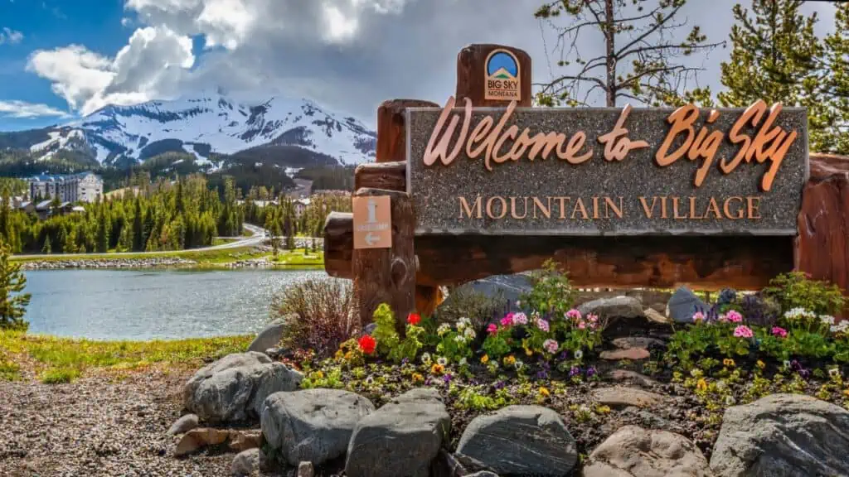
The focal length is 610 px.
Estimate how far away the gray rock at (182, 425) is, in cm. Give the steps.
Endpoints: (166, 433), (198, 419)
Real size ≈ 31.1 cm
Apparent size = √((198 − 166)² + (433 − 419)²) = 35 px
Distance from the camera = focal length × real size / apparent size = 610 × 31.1 / 35 = 542.0 cm
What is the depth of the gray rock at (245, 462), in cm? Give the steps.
Endpoints: (231, 462), (260, 462)
Real size ≈ 21.5 cm
Apparent size = 260 − 231 = 29 px
Distance from the camera = focal length × real size / apparent size = 610 × 21.5 / 29 = 452.2 cm
